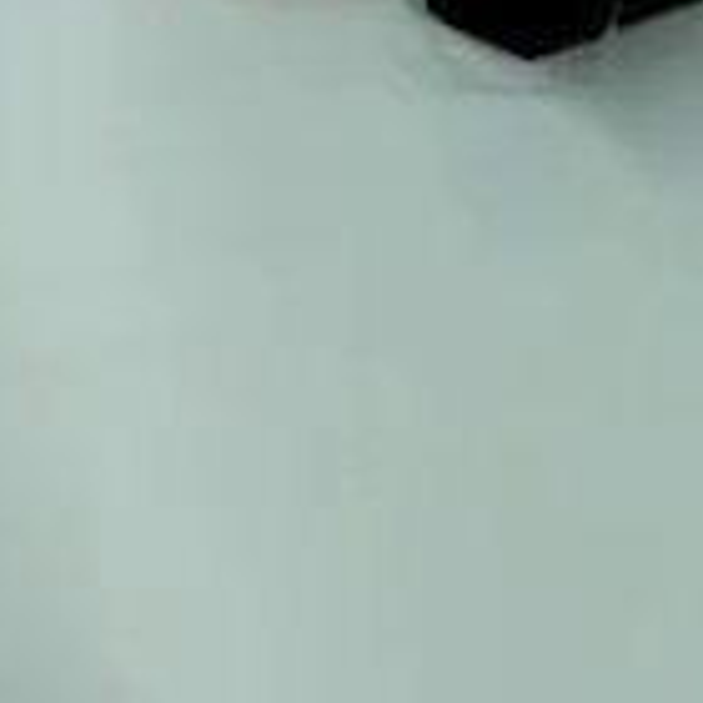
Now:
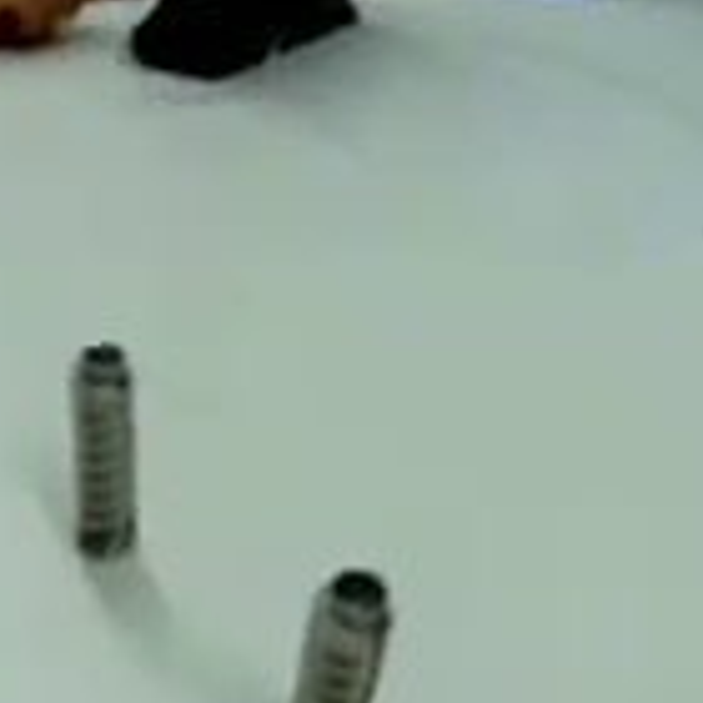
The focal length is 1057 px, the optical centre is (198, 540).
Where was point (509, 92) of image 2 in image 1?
out of view
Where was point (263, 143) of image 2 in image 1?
[586, 185]
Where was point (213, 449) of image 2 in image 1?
out of view
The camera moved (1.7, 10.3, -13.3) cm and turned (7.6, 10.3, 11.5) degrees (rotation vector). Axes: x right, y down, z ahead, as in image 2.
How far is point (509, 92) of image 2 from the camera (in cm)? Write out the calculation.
Match in image 1: out of view, so can't triangulate
Depth ≈ 60.7 cm
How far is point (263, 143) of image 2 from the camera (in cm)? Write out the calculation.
Match in image 1: (586, 185)
Lens distortion: too large to triangulate
Depth ≈ 50.3 cm
